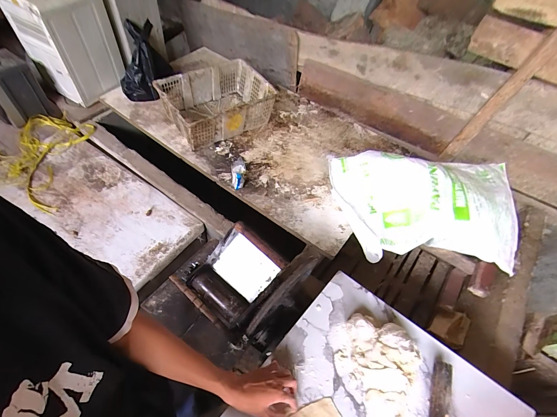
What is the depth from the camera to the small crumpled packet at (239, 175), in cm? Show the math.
Edges: (238, 157), (238, 189)
True size across the line of sight ≈ 13.3 cm
Apparent size = 189 - 157 = 32 px
Focal length ≈ 270 px
Depth = focal length * true size / apparent size = 270 * 13.3 / 32 = 112.2 cm
